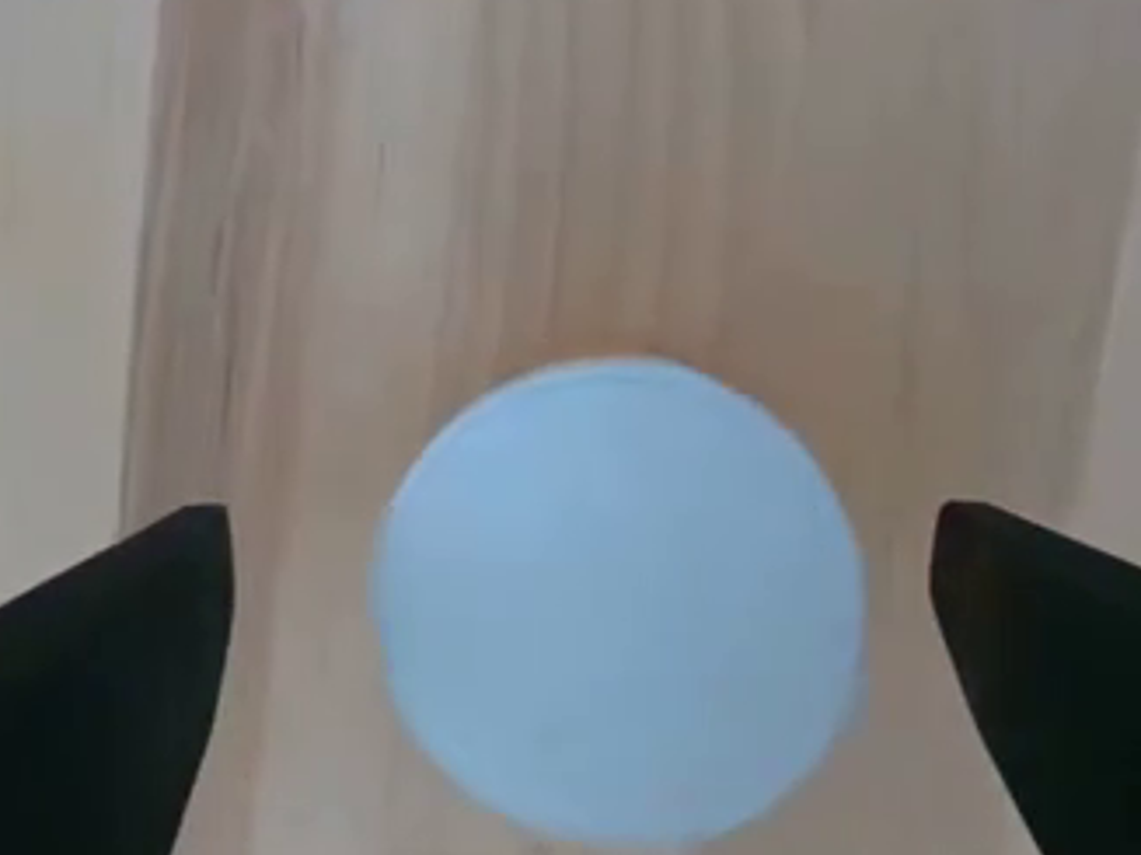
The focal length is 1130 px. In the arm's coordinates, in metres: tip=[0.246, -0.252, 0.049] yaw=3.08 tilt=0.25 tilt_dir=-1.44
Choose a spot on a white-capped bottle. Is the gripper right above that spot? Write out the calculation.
White-capped bottle: pixel (622, 595)
Going straight down, the gripper lands at: (591, 559)
Offset right in the image ≈ 0.002 m
Offset up in the image ≈ -0.001 m
Image right, in the arm's axes = (cos(yaw), sin(yaw)) = (cos(3.08), sin(3.08)) = (-0.998, 0.062)
Image up, in the arm's axes = (-sin(yaw), cos(yaw)) = (-0.062, -0.998)
Move = offset right * image right + offset up * image up = 0.002 * (-0.998, 0.062) + (-0.001) * (-0.062, -0.998) = (-0.002, 0.001) m
Target = tip + move = (0.246, -0.252) + (-0.002, 0.001) = (0.244, -0.251) m
Distance to move = sqrt((-0.002)^2 + 0.001^2) = 0.002 m
Lined up (within 0.02 m)? 0.002 < 0.02, so yes
